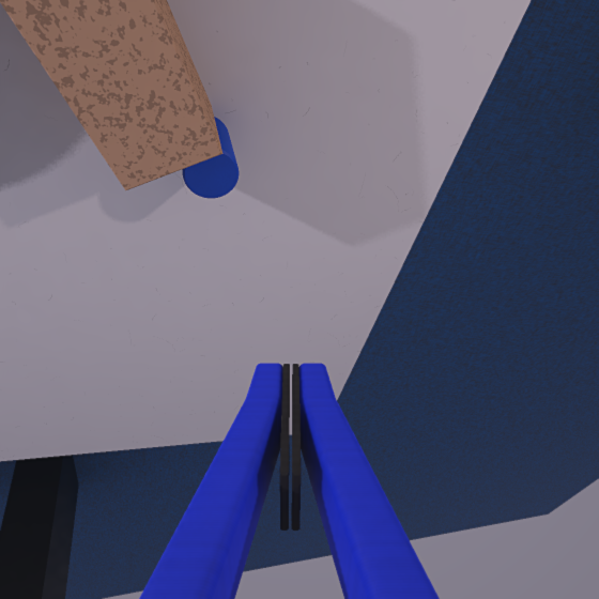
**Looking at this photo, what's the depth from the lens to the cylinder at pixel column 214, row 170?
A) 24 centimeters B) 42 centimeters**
A)

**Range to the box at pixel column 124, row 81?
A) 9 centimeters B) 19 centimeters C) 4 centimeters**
B)

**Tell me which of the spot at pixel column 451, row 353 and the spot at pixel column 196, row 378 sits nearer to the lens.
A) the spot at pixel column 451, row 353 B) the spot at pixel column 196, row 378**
B)

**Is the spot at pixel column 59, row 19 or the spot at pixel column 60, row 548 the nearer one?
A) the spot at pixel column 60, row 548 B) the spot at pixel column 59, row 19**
B)

